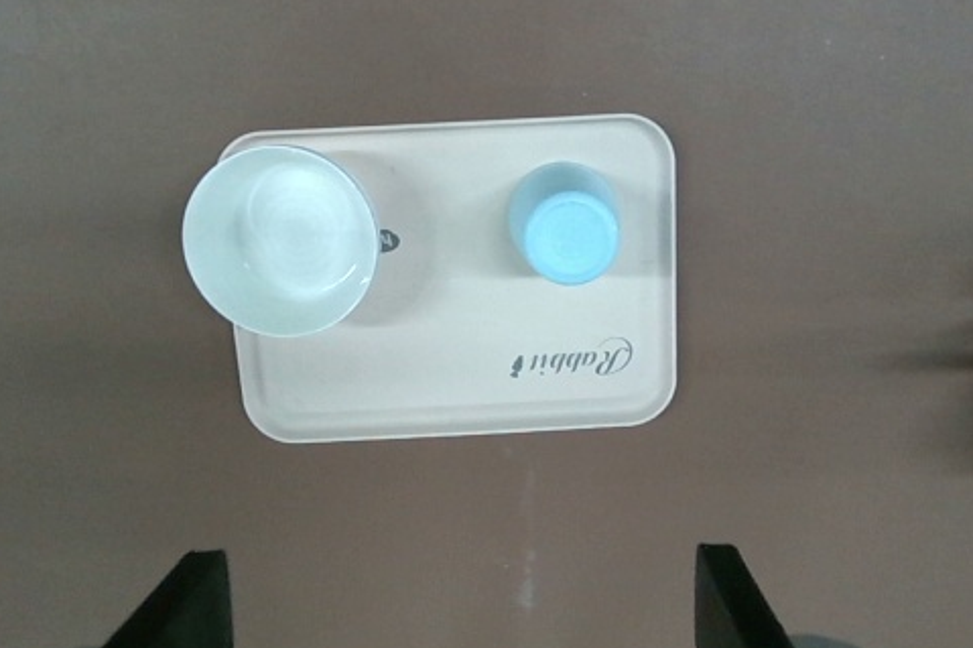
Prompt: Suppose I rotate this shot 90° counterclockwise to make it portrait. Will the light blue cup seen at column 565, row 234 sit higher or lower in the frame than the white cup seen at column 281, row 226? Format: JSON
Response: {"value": "higher"}

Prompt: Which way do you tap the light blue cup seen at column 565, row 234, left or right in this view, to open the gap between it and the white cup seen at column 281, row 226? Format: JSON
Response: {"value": "right"}

